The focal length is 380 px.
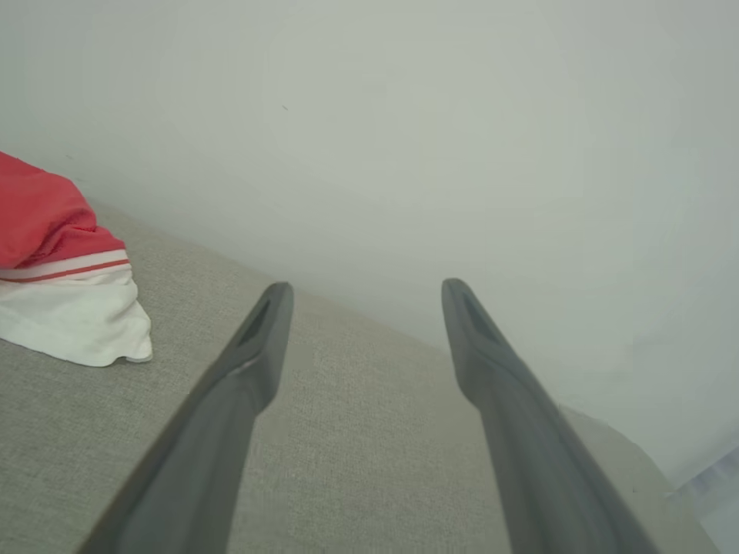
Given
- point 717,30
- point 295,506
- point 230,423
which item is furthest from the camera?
point 717,30

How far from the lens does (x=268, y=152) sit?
0.574m

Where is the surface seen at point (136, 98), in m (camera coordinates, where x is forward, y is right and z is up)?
(0.537, -0.336, 0.258)

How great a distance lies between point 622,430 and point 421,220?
754 mm

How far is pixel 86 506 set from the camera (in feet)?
0.645

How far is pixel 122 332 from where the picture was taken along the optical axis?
28.1 centimetres

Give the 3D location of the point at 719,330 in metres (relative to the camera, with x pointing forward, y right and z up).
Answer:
(0.753, 0.749, -0.116)

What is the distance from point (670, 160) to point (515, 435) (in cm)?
73.7

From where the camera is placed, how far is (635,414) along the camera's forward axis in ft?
2.831

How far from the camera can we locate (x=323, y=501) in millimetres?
262

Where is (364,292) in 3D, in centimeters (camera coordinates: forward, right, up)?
(69.1, -0.9, -2.8)

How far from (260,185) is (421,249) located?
0.286 metres

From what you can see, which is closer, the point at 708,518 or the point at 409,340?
the point at 409,340

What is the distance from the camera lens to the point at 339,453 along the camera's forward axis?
0.980 feet

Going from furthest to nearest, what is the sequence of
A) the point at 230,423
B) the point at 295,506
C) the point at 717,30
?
the point at 717,30 → the point at 295,506 → the point at 230,423

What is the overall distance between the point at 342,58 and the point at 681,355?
904mm

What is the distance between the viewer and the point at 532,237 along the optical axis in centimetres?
64.5

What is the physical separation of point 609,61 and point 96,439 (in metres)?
0.722

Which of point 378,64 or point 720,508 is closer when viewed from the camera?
point 378,64

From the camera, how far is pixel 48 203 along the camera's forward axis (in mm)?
294

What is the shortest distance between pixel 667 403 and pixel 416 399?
0.813m

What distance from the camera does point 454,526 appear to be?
29.7 cm

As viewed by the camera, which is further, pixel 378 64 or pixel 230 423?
pixel 378 64
